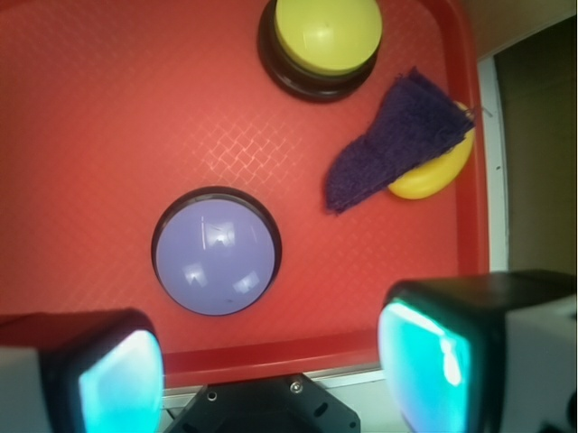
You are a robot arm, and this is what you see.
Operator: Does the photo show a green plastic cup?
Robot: nope
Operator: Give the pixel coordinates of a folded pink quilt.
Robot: folded pink quilt not found
Operator: Can you see the tray?
Robot: yep
Operator: Please check if the purple button's width goes beyond 5.2 inches.
Robot: nope
